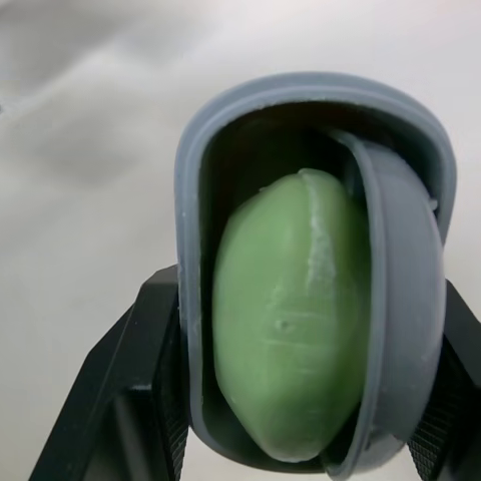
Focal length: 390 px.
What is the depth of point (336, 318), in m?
0.055
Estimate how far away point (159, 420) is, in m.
0.058
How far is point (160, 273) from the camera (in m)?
0.075
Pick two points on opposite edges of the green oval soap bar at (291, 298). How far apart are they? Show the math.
True size ≈ 4.6 cm
Opposite edges: (291, 174), (291, 462)
Size in the image = 462 - 174 = 288 px
